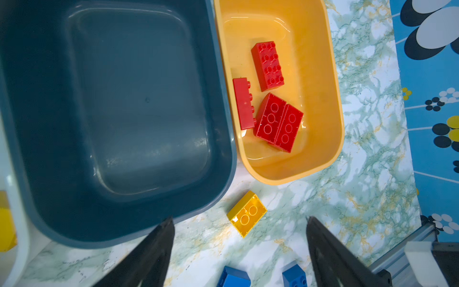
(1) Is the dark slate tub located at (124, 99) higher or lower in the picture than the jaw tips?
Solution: higher
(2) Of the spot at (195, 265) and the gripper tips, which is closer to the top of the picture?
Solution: the gripper tips
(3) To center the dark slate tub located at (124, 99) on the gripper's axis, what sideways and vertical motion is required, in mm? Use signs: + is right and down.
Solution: [-134, -36]
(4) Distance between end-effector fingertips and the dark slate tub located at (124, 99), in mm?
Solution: 188
